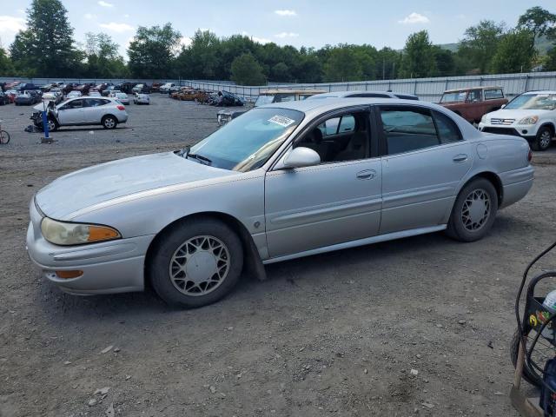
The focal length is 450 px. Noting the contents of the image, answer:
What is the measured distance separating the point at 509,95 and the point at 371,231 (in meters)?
25.6

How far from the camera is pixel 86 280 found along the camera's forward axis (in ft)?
10.3

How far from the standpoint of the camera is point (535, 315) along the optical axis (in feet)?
7.07

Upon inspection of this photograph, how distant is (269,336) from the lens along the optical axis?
3.12 metres

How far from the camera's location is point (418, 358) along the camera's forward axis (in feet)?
9.37

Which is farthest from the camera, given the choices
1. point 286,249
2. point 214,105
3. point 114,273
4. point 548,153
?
point 214,105

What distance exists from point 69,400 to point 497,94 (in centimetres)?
1932

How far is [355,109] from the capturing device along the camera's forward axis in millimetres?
4215

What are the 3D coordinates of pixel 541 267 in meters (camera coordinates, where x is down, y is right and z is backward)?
(0.55, 2.48, -4.25)

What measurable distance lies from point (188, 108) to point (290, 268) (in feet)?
134

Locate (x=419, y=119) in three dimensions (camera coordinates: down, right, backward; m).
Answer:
(-0.89, 1.41, -4.52)

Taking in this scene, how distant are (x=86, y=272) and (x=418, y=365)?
228 centimetres

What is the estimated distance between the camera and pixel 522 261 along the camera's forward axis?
14.3ft

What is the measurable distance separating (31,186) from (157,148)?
564 cm

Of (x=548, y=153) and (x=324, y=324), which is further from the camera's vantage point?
(x=548, y=153)

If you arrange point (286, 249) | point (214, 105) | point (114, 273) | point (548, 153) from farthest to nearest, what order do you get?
point (214, 105) > point (548, 153) > point (286, 249) > point (114, 273)

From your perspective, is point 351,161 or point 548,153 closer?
point 351,161

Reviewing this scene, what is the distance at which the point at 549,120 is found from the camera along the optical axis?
39.8 ft

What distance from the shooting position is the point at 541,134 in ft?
39.8

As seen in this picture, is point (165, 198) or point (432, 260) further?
point (432, 260)

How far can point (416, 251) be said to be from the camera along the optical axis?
4648mm

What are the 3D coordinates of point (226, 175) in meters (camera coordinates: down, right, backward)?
(-0.27, -0.41, -3.60)

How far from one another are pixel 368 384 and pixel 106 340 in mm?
1778
